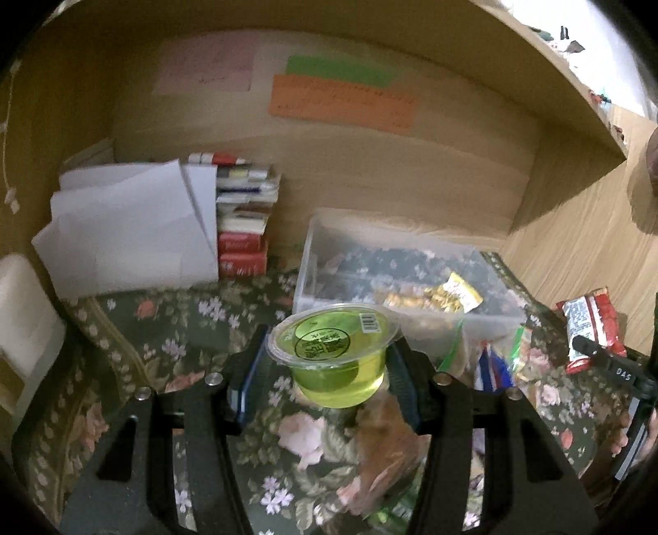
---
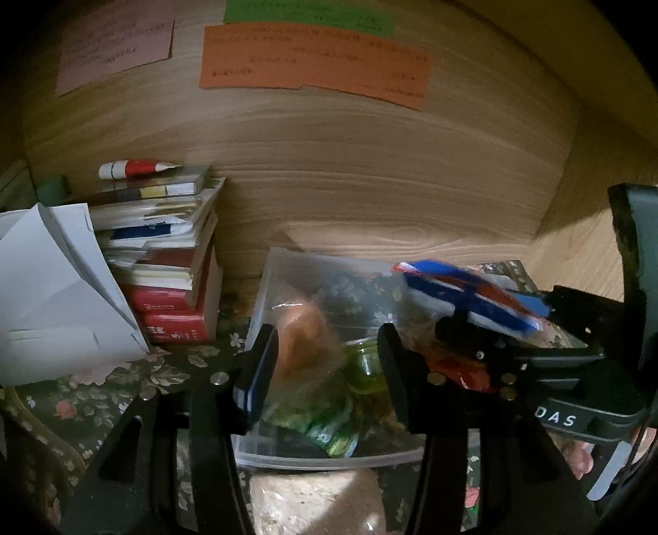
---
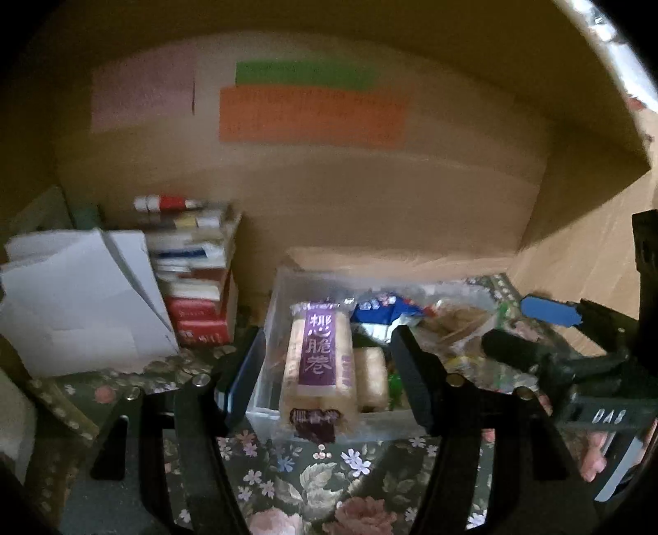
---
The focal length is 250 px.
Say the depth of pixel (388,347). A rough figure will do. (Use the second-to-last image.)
10 cm
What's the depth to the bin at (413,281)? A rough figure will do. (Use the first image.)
39 cm
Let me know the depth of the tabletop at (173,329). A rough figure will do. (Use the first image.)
21 cm
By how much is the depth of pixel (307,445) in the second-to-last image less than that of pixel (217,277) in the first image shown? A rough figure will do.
14 cm
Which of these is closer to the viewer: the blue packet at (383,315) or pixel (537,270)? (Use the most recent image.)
the blue packet at (383,315)
